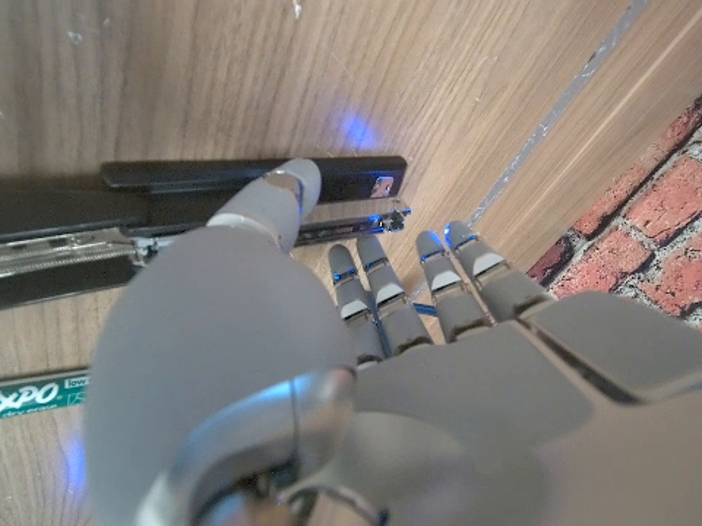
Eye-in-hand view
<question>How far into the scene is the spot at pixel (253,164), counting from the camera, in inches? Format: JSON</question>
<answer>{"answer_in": 6.2}</answer>
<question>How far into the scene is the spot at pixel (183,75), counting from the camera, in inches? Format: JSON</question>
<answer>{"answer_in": 4.9}</answer>
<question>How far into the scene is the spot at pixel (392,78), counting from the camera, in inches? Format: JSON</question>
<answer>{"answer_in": 6.6}</answer>
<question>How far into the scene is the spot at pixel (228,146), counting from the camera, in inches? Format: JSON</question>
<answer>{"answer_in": 5.9}</answer>
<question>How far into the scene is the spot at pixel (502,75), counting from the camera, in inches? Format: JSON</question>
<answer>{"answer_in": 8.1}</answer>
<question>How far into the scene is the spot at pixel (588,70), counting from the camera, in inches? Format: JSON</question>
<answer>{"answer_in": 9.7}</answer>
